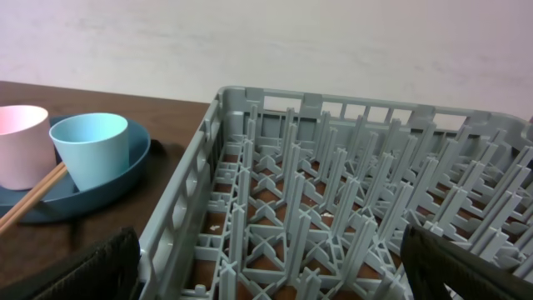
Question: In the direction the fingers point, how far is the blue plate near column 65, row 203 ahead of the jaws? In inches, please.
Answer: 5.7

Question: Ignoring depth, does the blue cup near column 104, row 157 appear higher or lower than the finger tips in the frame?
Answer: higher

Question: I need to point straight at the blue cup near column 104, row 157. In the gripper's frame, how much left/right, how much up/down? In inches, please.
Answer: left by 6.8; down by 2.2

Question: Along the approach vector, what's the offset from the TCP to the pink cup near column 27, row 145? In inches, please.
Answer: 7.5

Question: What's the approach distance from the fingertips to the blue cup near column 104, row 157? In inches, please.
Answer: 7.3

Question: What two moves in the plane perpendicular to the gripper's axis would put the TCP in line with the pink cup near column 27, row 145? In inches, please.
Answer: left by 10.2; down by 1.8

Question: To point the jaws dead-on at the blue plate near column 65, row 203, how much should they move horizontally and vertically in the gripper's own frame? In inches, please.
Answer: left by 7.8; down by 3.5

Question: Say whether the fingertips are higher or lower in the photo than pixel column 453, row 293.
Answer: higher

